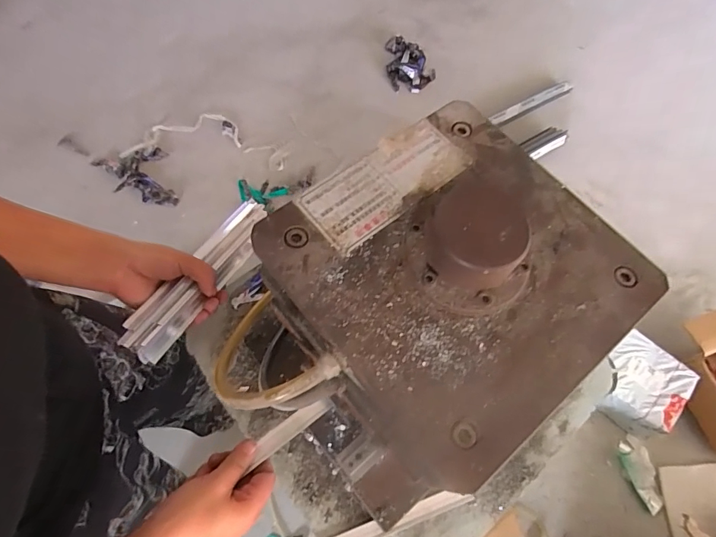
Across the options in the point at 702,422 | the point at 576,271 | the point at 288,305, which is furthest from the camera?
the point at 702,422

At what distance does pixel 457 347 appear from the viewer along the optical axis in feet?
0.939

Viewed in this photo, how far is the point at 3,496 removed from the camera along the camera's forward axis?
26.8cm

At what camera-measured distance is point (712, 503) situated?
1.293 metres

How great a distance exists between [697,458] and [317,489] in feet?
4.784

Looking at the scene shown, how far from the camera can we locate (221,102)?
187.5 cm

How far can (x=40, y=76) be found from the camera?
1.937 metres

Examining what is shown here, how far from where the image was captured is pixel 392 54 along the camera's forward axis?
2.001 metres

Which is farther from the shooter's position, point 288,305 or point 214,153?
point 214,153

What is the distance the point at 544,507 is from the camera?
130.0cm

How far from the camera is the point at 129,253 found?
1.456 ft

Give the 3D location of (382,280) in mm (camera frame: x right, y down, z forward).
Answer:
(17, 8, 303)

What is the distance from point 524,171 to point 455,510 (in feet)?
1.231

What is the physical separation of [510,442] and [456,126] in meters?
0.248

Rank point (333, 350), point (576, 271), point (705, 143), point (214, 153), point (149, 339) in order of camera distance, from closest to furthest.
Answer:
point (333, 350) → point (576, 271) → point (149, 339) → point (214, 153) → point (705, 143)

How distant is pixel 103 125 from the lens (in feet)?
5.934

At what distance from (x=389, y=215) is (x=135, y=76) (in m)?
2.220

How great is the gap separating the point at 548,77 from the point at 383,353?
2.277m

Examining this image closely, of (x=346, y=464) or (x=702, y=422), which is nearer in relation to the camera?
(x=346, y=464)

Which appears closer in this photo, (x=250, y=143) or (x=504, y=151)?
(x=504, y=151)

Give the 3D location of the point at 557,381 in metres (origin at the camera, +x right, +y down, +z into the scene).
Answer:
(0.129, 0.073, 0.284)

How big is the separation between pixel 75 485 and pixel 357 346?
313mm

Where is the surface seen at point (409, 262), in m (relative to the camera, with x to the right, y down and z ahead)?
(0.036, -0.004, 0.302)
